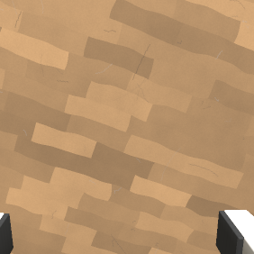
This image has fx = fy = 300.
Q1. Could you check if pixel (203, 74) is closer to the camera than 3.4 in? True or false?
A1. false

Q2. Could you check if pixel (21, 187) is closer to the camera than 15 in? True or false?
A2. true

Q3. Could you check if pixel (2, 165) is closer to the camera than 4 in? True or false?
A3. false

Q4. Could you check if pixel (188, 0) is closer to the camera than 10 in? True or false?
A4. true

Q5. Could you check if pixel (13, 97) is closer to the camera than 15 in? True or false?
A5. true

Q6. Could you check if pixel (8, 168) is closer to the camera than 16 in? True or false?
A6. true

